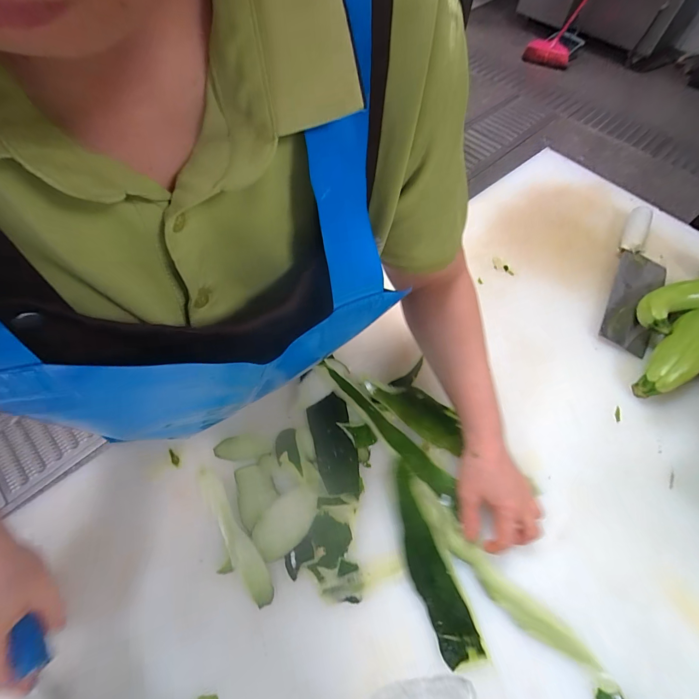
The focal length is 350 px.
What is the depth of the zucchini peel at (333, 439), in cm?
44.5
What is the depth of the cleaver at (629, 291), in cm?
57.4
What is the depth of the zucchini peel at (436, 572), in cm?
39.1
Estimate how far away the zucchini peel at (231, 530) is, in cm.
39.8
